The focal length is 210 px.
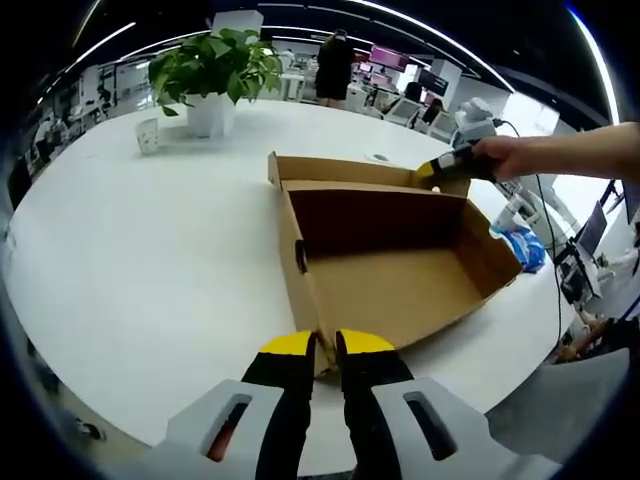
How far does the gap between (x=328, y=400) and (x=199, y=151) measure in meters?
0.516

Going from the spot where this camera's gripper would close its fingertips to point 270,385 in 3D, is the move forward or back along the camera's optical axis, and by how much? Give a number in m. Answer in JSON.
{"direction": "back", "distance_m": 0.062}

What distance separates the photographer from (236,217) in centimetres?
27.7

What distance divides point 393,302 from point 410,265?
6.6 centimetres

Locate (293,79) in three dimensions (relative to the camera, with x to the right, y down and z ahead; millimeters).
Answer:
(-502, -2317, 2421)

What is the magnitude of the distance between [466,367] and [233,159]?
1.741 feet

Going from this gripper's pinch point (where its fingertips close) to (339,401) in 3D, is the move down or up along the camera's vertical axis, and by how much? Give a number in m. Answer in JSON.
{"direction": "down", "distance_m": 0.097}

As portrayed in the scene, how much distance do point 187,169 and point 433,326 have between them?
0.488 m

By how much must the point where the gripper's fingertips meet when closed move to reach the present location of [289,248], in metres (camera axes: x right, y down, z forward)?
(-0.031, -0.041, 0.057)

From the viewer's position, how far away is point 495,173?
0.806 ft

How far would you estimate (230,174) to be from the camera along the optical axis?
347 millimetres

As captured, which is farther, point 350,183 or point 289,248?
point 350,183

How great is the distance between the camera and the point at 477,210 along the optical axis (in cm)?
26.9

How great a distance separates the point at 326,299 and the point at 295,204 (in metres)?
0.103

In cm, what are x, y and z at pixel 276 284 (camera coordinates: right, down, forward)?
(-5.6, 5.0, 22.1)

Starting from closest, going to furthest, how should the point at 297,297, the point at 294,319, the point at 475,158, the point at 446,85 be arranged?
the point at 297,297
the point at 294,319
the point at 475,158
the point at 446,85

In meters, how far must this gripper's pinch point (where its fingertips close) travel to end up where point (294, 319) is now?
0.078

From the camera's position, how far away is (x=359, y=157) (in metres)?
0.511

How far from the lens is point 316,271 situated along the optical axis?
0.239 m

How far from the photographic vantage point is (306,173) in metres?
0.348

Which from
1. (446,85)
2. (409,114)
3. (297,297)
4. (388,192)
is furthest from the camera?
(446,85)

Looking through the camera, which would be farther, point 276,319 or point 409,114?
point 409,114

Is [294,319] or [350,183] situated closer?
[294,319]

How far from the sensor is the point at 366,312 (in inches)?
8.45

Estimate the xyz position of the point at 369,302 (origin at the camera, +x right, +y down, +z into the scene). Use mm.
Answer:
(46, 71, 224)

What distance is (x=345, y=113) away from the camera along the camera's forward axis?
898mm

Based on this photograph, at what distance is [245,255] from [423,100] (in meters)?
4.154
